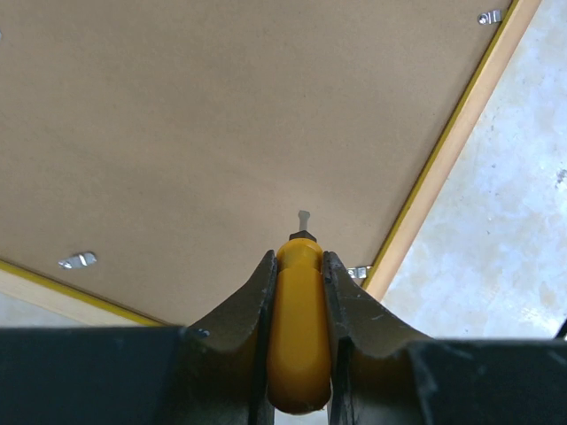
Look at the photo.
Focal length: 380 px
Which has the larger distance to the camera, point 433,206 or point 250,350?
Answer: point 433,206
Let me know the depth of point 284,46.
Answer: 25.1 centimetres
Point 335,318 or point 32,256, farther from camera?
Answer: point 32,256
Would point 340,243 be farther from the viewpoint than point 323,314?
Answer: yes
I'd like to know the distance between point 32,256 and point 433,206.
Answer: 28.7 centimetres
